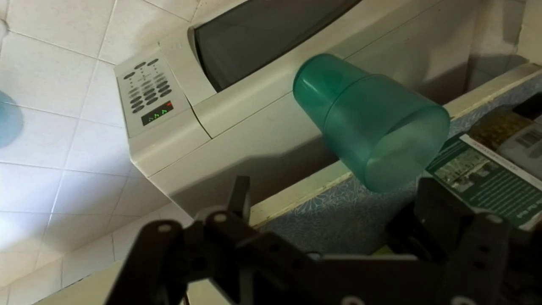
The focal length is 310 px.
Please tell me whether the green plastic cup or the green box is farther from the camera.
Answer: The green box.
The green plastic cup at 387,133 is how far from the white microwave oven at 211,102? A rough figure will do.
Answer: ~18 cm.
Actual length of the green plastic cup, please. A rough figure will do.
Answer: ~15 cm.
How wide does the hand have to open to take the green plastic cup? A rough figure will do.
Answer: ~8 cm.
